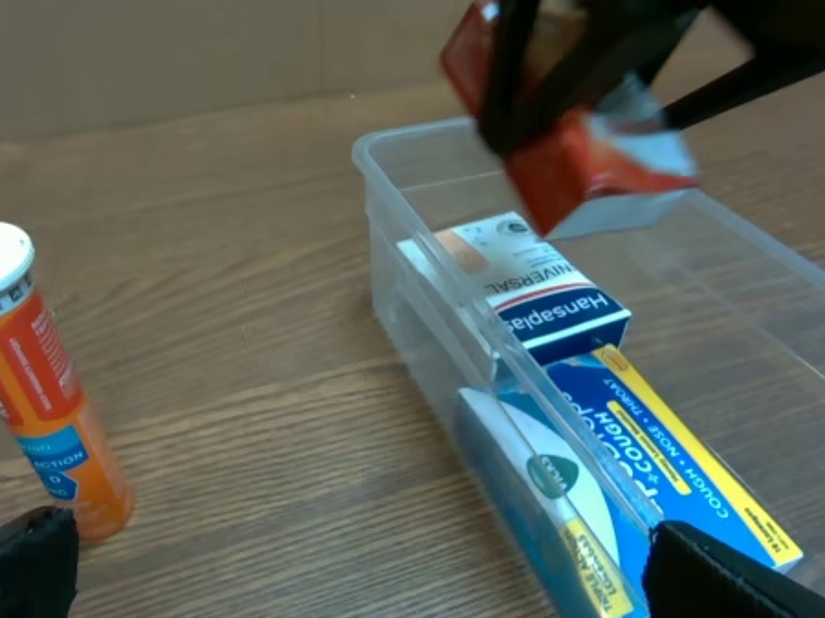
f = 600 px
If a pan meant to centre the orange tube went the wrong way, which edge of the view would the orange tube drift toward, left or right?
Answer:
Left
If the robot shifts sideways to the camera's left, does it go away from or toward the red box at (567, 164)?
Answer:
Away from
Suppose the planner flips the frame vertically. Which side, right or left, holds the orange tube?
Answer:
Left
